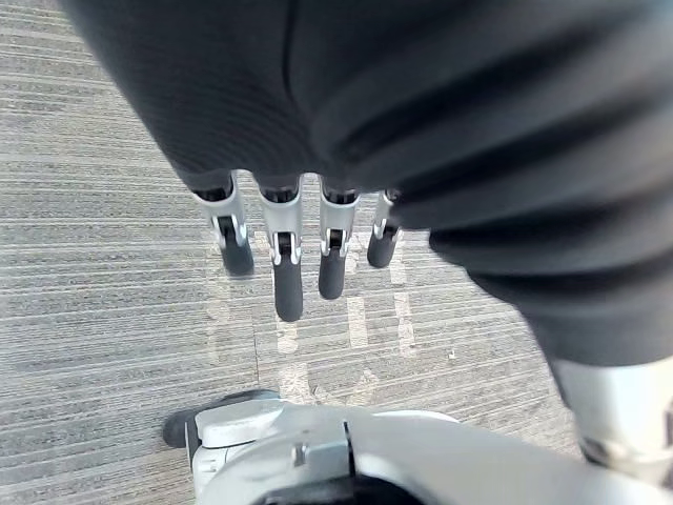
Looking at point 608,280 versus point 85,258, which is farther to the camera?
point 85,258

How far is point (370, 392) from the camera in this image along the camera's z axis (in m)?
0.66

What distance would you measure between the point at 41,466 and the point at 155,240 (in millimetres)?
376

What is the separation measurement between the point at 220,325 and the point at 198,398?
12.4 cm

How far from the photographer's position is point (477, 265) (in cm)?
7.5

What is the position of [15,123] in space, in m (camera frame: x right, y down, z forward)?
(-0.528, -0.221, 0.502)

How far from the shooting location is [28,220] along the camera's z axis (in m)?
0.50

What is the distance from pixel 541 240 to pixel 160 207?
0.63 meters

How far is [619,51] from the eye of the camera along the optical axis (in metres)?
0.04

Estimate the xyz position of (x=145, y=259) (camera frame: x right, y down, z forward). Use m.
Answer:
(-0.341, -0.004, 0.546)

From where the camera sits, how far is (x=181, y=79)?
0.203ft

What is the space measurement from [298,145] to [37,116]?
0.69 metres

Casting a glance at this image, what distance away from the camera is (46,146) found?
515 mm

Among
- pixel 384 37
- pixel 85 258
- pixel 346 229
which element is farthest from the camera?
pixel 85 258

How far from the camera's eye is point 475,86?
0.05 m

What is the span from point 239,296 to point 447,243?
0.57 m

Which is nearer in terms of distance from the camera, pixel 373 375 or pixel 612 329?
pixel 612 329

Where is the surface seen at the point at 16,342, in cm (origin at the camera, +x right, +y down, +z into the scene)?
(-49.1, 12.1, 47.1)

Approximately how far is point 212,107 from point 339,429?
96 mm

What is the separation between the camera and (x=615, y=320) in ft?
0.22

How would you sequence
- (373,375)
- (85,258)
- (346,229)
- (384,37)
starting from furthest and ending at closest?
(373,375)
(85,258)
(346,229)
(384,37)

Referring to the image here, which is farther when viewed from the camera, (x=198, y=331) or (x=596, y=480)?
(x=198, y=331)

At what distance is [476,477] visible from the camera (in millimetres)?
77
